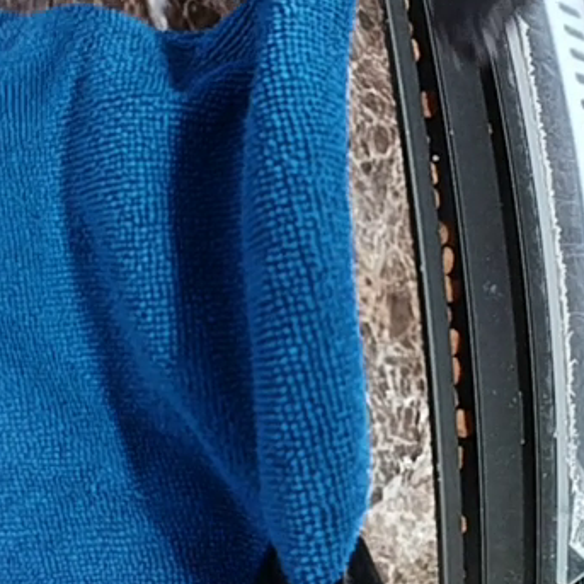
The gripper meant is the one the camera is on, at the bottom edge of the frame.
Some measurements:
Relative to the hand, does the blue towel @ 70,354 fall on the left or right?
left
Tell me whether the hand should shift up or down, as the wrist camera sees it, to point at the blue towel @ 70,354.
up
what's the forward distance to the blue towel @ 70,354 from the fingertips along the approach axis
(in cm)
1.7
